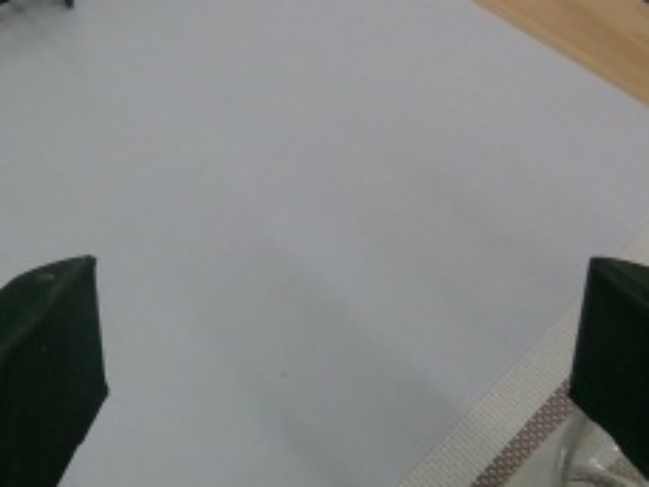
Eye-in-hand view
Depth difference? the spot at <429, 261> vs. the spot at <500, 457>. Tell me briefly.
3.6 cm behind.
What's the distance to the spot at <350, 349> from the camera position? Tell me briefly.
20.6 cm or so.
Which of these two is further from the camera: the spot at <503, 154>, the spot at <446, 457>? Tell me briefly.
The spot at <503, 154> is further away.
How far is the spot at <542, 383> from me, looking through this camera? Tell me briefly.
It's roughly 20.3 cm from the lens.
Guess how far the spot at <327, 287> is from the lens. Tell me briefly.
21.8 cm or so.
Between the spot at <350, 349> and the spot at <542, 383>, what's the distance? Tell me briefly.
The distance is about 6.3 cm.
